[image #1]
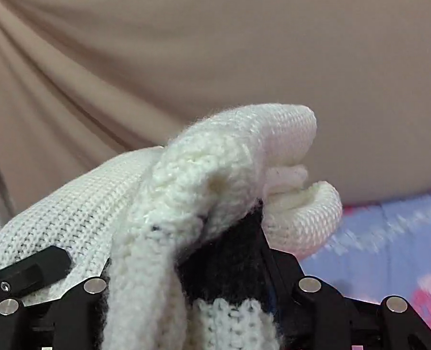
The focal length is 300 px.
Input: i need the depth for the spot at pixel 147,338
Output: 63mm
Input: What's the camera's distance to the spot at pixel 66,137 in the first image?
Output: 635mm
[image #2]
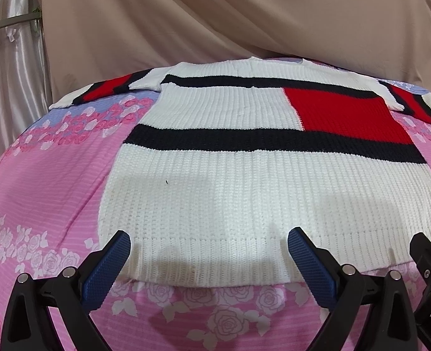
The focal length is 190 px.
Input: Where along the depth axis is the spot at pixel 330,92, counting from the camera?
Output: 304mm
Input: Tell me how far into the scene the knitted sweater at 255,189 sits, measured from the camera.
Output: 167mm
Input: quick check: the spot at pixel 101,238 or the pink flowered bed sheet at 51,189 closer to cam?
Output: The spot at pixel 101,238
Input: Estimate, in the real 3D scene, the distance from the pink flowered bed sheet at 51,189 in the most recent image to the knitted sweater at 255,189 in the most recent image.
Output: 266mm
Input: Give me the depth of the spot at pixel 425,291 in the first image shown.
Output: 325mm
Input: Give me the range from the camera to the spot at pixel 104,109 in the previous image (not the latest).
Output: 547mm
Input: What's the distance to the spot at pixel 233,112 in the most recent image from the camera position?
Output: 261mm
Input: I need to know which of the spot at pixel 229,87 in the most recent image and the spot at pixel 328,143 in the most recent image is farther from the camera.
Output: The spot at pixel 229,87 in the most recent image
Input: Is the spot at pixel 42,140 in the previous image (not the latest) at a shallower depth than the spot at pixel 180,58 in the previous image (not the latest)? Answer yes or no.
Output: No
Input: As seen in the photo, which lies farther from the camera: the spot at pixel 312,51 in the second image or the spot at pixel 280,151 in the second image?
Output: The spot at pixel 312,51 in the second image
